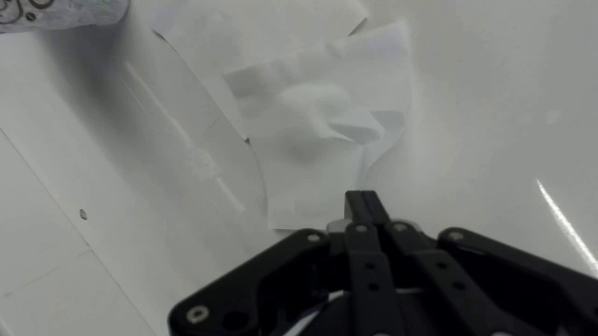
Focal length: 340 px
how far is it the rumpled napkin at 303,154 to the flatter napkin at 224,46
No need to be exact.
Looks like 98 mm.
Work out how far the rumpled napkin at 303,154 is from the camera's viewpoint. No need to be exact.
It's roughly 247 mm from the lens.
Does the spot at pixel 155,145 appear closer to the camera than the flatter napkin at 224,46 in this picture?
no
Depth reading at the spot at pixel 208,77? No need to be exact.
It's roughly 264 mm from the lens.
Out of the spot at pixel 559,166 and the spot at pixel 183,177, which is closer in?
The spot at pixel 559,166 is closer.
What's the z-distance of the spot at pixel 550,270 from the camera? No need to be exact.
That's 101 mm.
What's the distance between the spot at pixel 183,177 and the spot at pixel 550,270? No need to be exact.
Approximately 278 mm.
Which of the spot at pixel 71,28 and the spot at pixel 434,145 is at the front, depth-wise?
the spot at pixel 434,145
